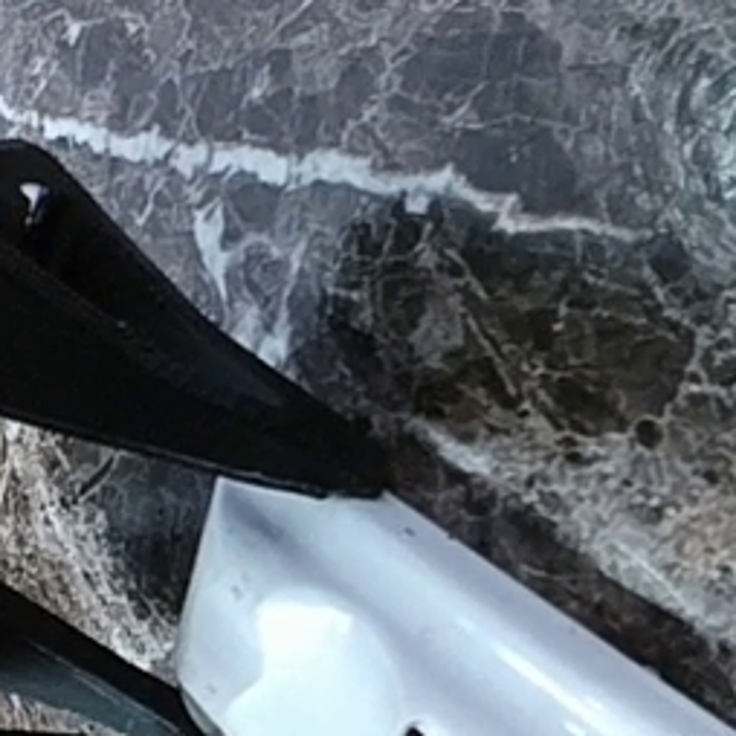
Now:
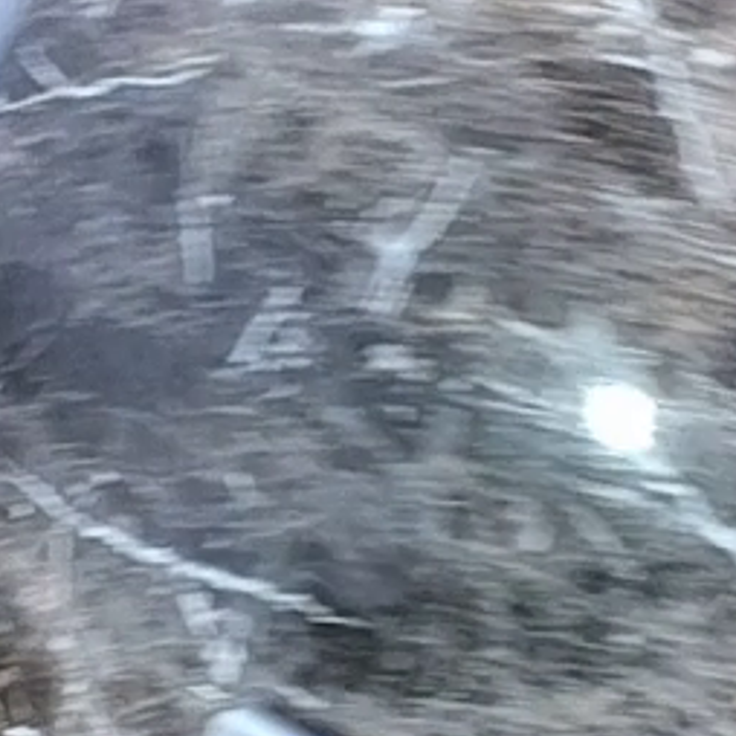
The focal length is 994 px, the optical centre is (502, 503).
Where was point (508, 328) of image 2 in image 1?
out of view
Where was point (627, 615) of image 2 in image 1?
out of view
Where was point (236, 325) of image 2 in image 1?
out of view
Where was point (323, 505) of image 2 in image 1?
out of view
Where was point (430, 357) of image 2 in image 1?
out of view
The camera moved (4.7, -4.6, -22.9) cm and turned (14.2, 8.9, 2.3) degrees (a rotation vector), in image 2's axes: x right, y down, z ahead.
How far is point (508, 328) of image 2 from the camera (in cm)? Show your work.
Same point in image 1: out of view, so can't triangulate
Depth by eye ≈ 33.9 cm
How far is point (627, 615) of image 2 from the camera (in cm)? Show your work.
Same point in image 1: out of view, so can't triangulate
Depth by eye ≈ 30.0 cm
